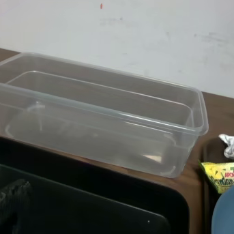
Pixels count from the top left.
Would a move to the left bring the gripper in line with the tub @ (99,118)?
yes

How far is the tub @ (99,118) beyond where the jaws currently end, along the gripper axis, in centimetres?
18.5

